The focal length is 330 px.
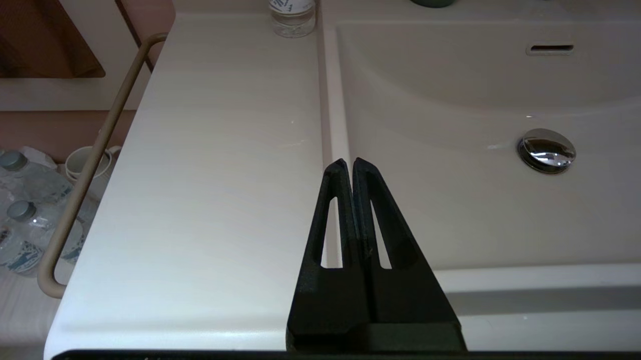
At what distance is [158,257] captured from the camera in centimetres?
26.0

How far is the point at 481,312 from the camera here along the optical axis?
25.7cm

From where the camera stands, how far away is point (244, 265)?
26.1 centimetres

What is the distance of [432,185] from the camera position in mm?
401

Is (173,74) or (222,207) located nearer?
(222,207)

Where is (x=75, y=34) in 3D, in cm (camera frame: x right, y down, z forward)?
(-37.7, -22.9, 49.0)

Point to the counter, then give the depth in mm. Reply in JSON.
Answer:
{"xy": [215, 175], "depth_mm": 314}

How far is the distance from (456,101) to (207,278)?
0.415 m

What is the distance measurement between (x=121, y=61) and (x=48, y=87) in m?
0.156

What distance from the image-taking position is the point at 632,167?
1.403 ft

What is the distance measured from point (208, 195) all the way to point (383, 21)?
30.2 centimetres

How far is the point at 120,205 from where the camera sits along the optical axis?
28.4cm

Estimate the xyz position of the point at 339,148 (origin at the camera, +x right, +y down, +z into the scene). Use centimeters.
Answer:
(1.6, -3.1, 28.1)

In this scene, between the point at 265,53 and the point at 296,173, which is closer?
the point at 296,173

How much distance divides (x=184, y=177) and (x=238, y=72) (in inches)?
6.84

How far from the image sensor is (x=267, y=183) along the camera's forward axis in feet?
1.030

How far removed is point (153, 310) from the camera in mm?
235

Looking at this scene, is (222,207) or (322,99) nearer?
(222,207)
